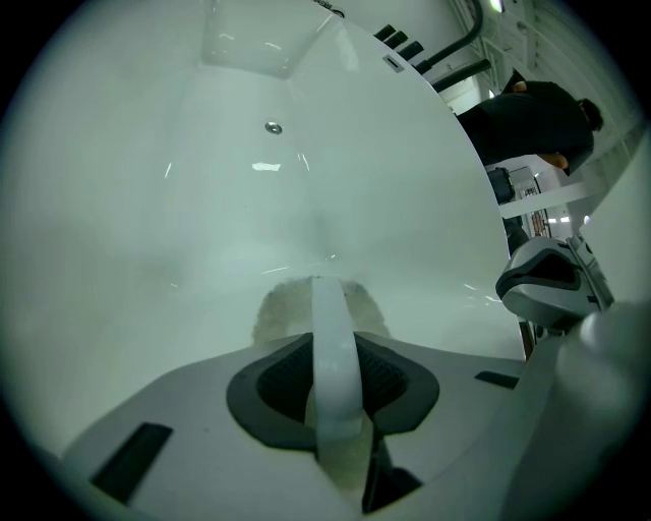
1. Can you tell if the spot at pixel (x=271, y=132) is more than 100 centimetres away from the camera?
No.
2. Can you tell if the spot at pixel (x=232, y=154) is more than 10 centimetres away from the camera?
Yes.
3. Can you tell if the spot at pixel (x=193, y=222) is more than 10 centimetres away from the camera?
Yes.
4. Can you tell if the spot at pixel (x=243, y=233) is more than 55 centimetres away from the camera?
No.
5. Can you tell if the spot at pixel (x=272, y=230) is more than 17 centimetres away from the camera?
Yes.
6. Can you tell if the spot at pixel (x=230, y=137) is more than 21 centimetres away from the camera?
Yes.
